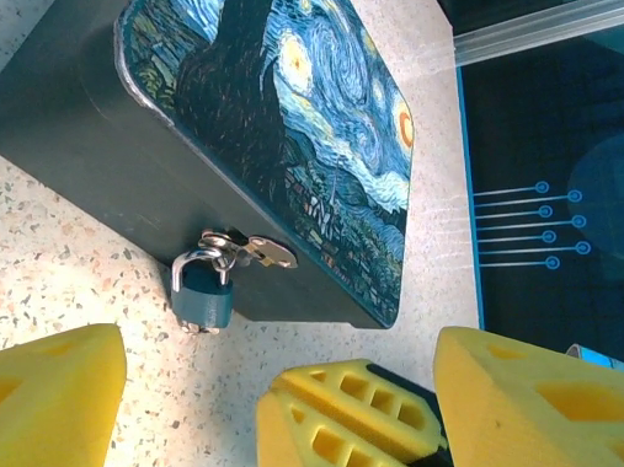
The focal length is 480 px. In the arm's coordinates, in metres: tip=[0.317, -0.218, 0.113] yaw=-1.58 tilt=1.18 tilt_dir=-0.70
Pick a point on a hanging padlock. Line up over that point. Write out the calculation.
Hanging padlock: pixel (204, 291)
Going straight down, the gripper lands at: (4, 339)
Error right in the picture ≈ 0.057 m
Error up in the picture ≈ 0.018 m
Picture right, in the arm's axes = (cos(yaw), sin(yaw)) = (cos(-1.58), sin(-1.58)) = (-0.009, -1.000)
Picture up, in the arm's axes = (-sin(yaw), cos(yaw)) = (1.000, -0.009)
Move = error right · picture right + error up · picture up = 0.057 · (-0.009, -1.000) + 0.018 · (1.000, -0.009) = (0.017, -0.057) m
New position = tip + move = (0.317, -0.218) + (0.017, -0.057) = (0.334, -0.275) m
Length of the move = √(0.017² + (-0.057)²) = 0.059 m
Lined up before the move (within 0.02 m)? 0.059 ≥ 0.02, so no
